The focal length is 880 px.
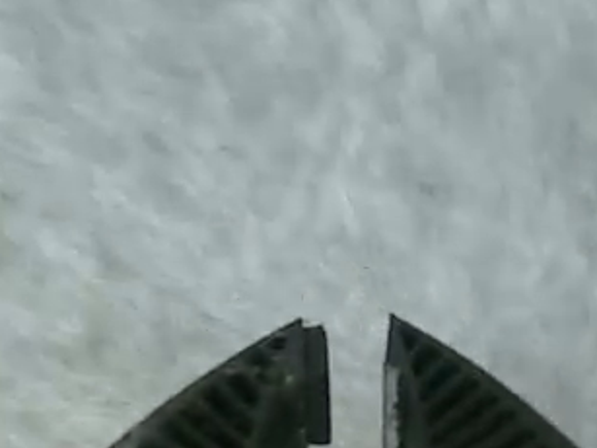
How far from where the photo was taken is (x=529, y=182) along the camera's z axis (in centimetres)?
20.1

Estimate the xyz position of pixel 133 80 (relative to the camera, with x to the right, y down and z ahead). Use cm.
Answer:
(-3.6, -3.1, 19.7)

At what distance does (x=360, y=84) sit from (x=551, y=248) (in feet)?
0.198

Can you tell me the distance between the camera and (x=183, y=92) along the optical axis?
0.648 feet

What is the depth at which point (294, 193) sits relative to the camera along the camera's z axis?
0.672ft

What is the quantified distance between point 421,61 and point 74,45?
0.074 metres

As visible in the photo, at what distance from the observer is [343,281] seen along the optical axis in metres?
0.212

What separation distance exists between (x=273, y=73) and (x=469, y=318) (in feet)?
0.250

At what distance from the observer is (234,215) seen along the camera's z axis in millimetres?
207

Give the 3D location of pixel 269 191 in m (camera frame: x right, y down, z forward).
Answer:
(-0.007, -0.007, 0.205)

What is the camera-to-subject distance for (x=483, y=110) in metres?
0.195

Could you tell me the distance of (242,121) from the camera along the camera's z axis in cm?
19.9

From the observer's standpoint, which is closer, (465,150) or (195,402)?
(195,402)

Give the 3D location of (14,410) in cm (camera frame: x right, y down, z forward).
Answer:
(-7.0, 4.6, 22.7)

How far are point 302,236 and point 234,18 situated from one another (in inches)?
2.05

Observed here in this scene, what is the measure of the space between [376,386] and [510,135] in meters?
0.072

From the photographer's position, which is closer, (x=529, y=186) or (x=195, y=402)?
(x=195, y=402)

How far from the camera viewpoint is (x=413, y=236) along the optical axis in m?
0.207

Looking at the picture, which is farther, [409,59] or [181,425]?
[409,59]

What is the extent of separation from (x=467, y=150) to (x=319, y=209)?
3.7cm

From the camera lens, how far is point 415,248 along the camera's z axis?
0.683ft
